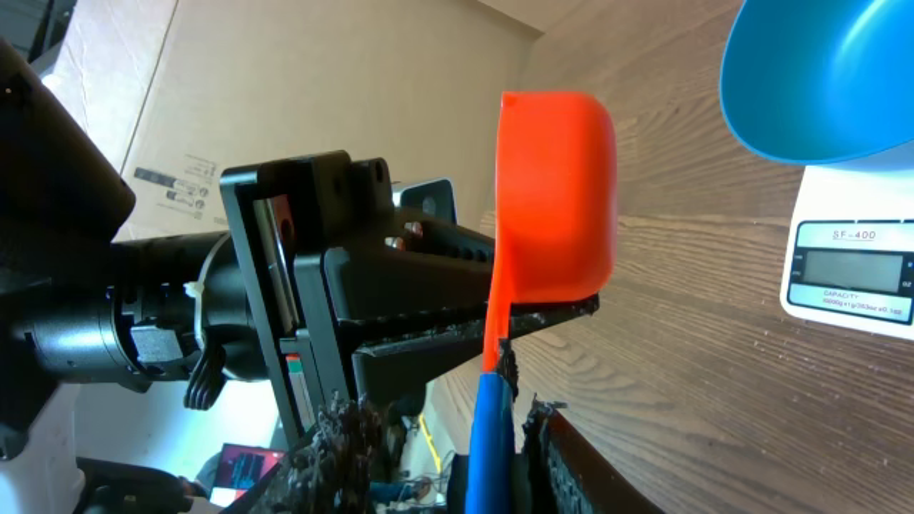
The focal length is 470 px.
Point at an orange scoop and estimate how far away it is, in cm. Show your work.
Position in the image: (557, 136)
Opposite edges: (496, 229), (614, 237)
Size in pixels = sqrt((614 - 496)**2 + (237 - 229)**2) = 118 px
Real size ~ 3.0 cm
Distance from the camera = focal length * real size / size in pixels = 470 * 3.0 / 118 = 11.9 cm
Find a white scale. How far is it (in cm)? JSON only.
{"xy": [849, 261], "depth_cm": 27.3}
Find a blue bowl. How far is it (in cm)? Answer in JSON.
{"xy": [817, 73], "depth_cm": 28.8}
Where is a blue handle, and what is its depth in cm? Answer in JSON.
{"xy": [493, 423], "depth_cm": 7.5}
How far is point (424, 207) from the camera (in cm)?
22.3
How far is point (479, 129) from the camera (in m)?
1.008
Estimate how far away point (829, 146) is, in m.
0.264
